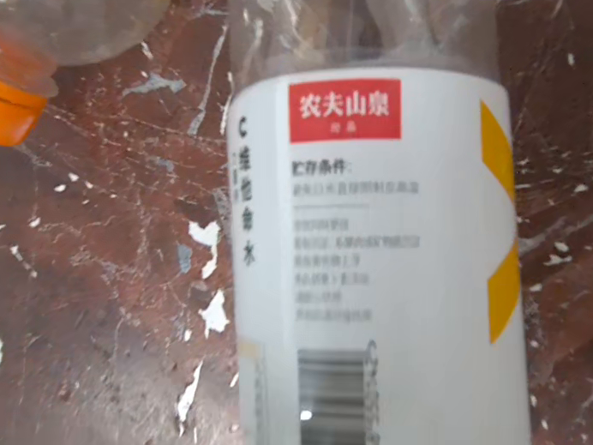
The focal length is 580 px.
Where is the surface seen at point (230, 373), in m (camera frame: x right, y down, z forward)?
(-0.020, 0.045, 0.189)

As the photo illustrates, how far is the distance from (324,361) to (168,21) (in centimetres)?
12.8

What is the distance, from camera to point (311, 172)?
111 millimetres

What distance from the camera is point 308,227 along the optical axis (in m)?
0.111

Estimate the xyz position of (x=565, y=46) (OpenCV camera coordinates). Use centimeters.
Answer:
(7.6, -4.6, 15.5)

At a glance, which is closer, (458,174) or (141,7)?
(458,174)

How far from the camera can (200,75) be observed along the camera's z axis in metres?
0.190

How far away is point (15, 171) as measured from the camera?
0.213 metres

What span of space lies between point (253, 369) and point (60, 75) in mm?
133

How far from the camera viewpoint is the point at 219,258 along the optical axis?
0.190 meters

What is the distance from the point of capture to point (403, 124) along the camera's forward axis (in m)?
0.106

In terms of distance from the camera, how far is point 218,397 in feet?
0.626

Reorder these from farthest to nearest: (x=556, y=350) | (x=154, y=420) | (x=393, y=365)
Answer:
(x=154, y=420) → (x=556, y=350) → (x=393, y=365)

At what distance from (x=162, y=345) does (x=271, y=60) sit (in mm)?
111

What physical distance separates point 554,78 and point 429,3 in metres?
0.064

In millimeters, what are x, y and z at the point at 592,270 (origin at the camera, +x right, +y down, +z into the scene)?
(84, 13, 154)

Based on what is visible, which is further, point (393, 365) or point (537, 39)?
point (537, 39)

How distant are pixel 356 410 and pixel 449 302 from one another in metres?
0.026

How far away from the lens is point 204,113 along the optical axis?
0.624 ft

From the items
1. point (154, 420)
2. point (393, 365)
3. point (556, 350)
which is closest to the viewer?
point (393, 365)

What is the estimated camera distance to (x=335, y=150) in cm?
10.9

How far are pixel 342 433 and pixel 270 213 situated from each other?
0.137 ft

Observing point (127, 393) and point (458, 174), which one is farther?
point (127, 393)
